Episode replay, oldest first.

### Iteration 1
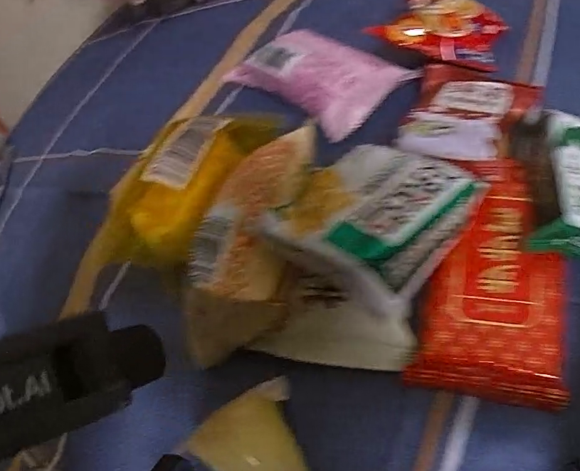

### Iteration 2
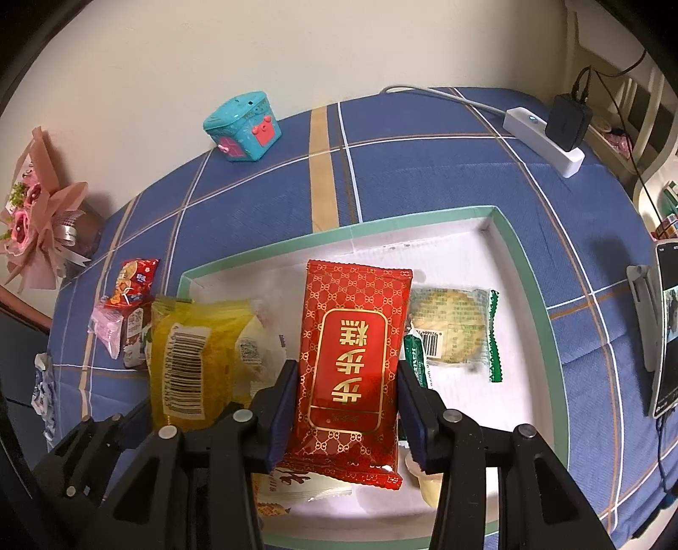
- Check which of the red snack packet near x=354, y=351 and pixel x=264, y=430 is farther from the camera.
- The red snack packet near x=354, y=351
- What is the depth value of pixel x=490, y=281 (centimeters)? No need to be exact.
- ~18cm
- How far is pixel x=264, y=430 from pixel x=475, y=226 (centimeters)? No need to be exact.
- ~21cm
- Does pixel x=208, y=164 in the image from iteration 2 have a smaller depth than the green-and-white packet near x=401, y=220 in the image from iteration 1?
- Nope
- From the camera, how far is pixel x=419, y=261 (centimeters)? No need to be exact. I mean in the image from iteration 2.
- ~20cm
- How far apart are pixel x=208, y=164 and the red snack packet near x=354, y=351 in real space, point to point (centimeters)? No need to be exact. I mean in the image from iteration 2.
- ~41cm
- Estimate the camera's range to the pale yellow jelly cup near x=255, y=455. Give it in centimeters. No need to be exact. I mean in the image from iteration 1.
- ~13cm
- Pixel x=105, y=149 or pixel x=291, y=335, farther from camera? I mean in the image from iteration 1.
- Pixel x=105, y=149
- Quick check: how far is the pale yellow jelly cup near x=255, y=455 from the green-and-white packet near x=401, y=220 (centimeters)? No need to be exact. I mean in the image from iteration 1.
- ~9cm
